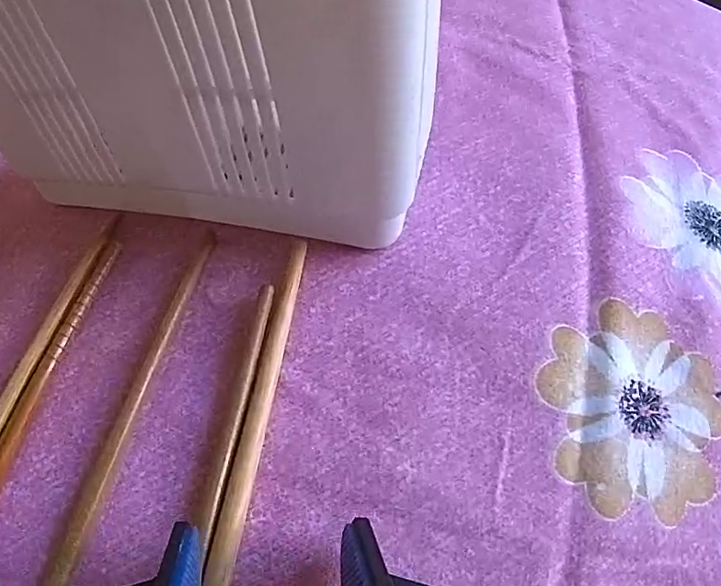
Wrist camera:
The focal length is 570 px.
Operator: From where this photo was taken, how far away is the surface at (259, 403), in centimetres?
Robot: 14.2 cm.
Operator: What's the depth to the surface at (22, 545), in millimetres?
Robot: Somewhere near 123 mm.
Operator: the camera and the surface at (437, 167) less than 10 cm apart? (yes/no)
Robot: No.
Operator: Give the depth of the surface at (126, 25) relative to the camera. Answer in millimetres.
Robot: Looks like 109 mm.
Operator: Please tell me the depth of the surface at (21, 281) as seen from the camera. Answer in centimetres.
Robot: 17.0 cm.
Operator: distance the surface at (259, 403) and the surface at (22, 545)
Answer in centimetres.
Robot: Around 7.8 cm, point to point.
